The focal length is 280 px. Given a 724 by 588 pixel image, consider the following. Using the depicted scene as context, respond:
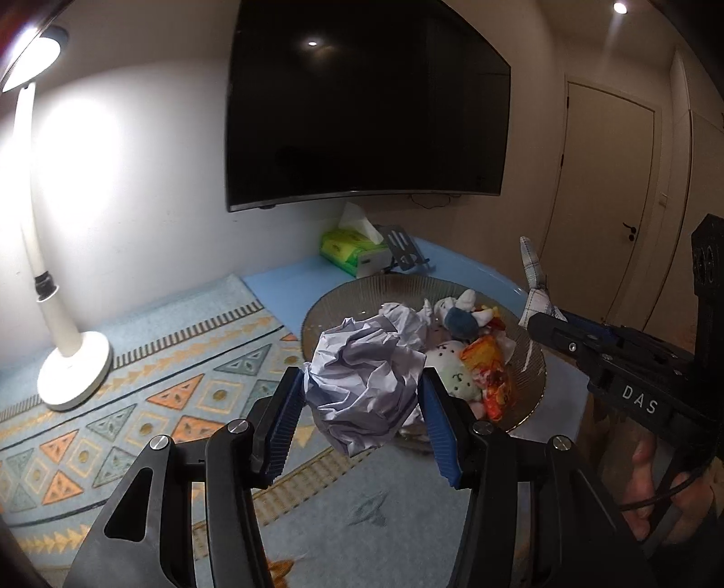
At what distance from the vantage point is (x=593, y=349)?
10.3 cm

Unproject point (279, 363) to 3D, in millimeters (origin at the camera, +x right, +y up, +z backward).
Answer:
(-97, -75, -324)

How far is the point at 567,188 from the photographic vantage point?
5.290 ft

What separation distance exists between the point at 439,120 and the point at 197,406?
0.694 meters

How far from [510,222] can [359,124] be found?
4.099 ft

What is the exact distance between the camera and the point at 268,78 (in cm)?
26.8

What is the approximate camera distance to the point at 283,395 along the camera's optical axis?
92 mm

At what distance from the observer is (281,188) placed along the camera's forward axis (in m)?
0.368

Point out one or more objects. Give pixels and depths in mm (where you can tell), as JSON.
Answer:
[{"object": "lit lamp", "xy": [54, 317]}, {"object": "door", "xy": [602, 199]}, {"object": "dark TV", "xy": [367, 104], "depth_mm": 388}]

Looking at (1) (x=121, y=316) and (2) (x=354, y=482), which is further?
(1) (x=121, y=316)

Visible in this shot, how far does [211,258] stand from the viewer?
0.437 m

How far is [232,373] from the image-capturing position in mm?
300

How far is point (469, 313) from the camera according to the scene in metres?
0.251

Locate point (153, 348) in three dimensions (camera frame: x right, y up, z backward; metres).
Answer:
(-0.288, -0.066, -0.309)

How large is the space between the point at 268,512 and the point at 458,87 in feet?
2.782

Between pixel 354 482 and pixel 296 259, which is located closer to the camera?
pixel 354 482

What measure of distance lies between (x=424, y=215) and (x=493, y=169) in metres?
0.323

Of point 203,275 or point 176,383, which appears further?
point 203,275
